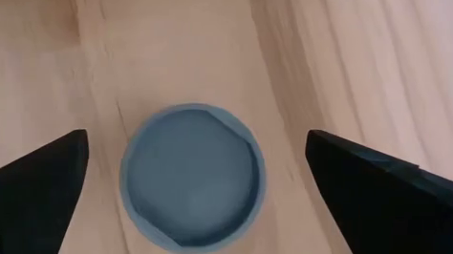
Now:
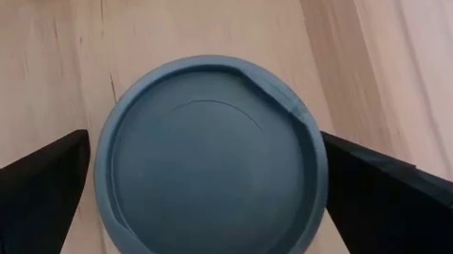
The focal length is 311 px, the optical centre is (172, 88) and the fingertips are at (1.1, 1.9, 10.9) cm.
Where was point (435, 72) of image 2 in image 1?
[364, 84]
